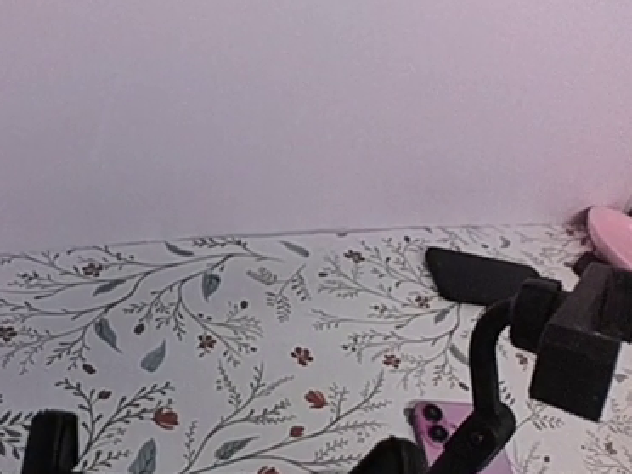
What's the 3D distance pixel (605, 11) to pixel (136, 208) in cm? ~51.5 centimeters.
For pixel (85, 50) and pixel (496, 315), whose distance to the camera is larger? Pixel (85, 50).
How far from the camera would you say pixel (311, 152) is in cm? ~49.6 centimeters.
Depth-wise, which is further back, pixel (605, 11) or pixel (226, 279)? Pixel (605, 11).
I need the actual distance from pixel (85, 50) to pixel (226, 279), not the on-screen one. In cm, please. ~21.1 centimeters.
What's the z-distance of pixel (289, 287) from the camera in cm? ~47.8 centimeters.
How far does pixel (136, 208) lie from the point of view of this shot in cm? ~44.9 centimeters.
Now find how far pixel (311, 152) is from pixel (289, 287). In cm, please. ~11.8 centimeters.
